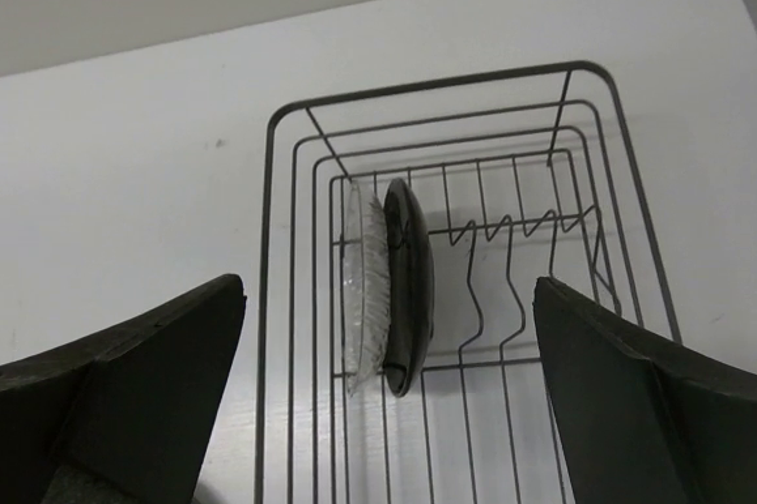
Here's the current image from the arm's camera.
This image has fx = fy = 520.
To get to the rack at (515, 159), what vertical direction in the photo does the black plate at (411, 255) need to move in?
up
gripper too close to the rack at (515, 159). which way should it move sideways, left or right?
left
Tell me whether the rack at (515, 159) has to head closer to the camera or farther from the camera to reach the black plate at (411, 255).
closer
